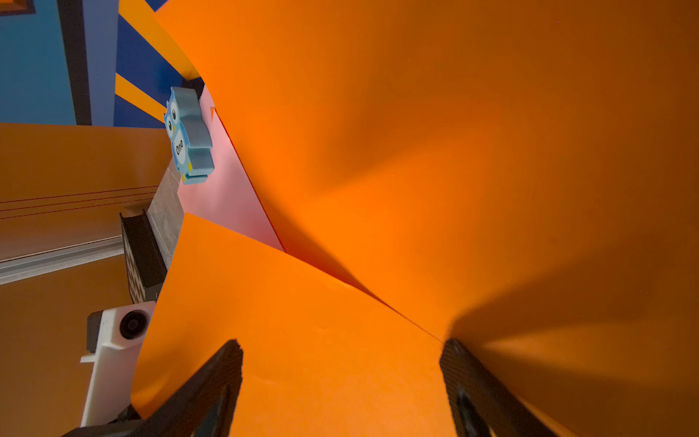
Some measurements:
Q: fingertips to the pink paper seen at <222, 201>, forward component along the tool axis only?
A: Roughly 14.3 centimeters.
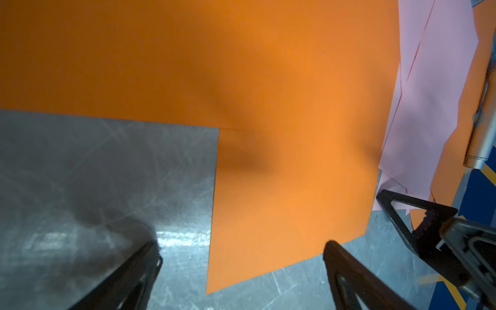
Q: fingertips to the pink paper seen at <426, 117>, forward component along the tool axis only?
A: Roughly 19.0 centimeters.
